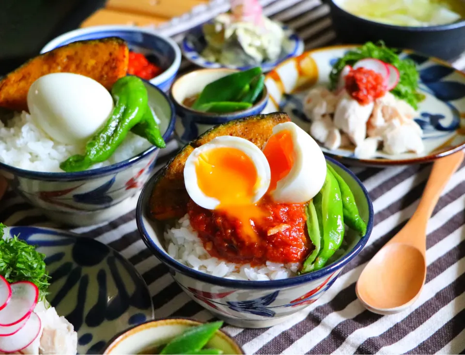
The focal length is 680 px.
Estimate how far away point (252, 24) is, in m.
0.621
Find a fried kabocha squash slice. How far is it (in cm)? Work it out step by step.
Location: (173, 170)
Edges: (149, 208), (278, 112)
Span in pixels = sqrt((278 - 149)^2 + (208 - 112)^2) = 161 px
Actual span ≈ 9.2 cm
Depth = focal length * actual span / span in pixels = 680 * 9.2 / 161 = 38.9 cm
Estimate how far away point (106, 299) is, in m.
0.387
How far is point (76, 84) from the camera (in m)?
0.425
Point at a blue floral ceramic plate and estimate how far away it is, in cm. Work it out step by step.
Location: (200, 45)
Edges: (180, 50), (302, 50)
Span in pixels = 302 - 180 = 122 px
Actual span ≈ 11.6 cm
Depth = focal length * actual span / span in pixels = 680 * 11.6 / 122 = 64.7 cm
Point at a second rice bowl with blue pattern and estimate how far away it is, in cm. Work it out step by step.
Location: (227, 233)
Edges: (138, 202), (363, 247)
Span in pixels = sqrt((363 - 138)^2 + (247 - 202)^2) = 229 px
Actual span ≈ 12.5 cm
Depth = focal length * actual span / span in pixels = 680 * 12.5 / 229 = 37.1 cm
